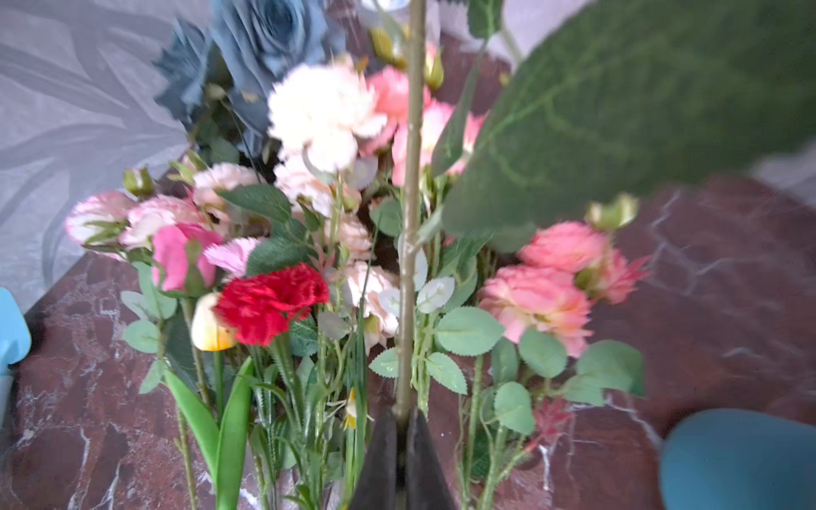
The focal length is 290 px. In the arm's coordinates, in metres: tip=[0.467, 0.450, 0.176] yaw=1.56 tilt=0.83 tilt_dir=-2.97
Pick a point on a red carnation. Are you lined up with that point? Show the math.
Red carnation: pixel (259, 305)
Where the gripper would land if it went straight down: (435, 390)
Error right in the image ~ -0.095 m
Error up in the image ~ 0.048 m
Image right, in the arm's axes = (cos(yaw), sin(yaw)) = (cos(1.56), sin(1.56)) = (0.011, 1.000)
Image up, in the arm's axes = (-sin(yaw), cos(yaw)) = (-1.000, 0.011)
Move = error right * image right + error up * image up = -0.095 * (0.011, 1.000) + 0.048 * (-1.000, 0.011) = (-0.049, -0.094) m
Goal = tip + move = (0.467, 0.450) + (-0.049, -0.094) = (0.418, 0.356) m
Distance to move = sqrt((-0.049)**2 + (-0.094)**2) = 0.106 m
Lined up (within 0.02 m)? 0.106 >= 0.02, so no
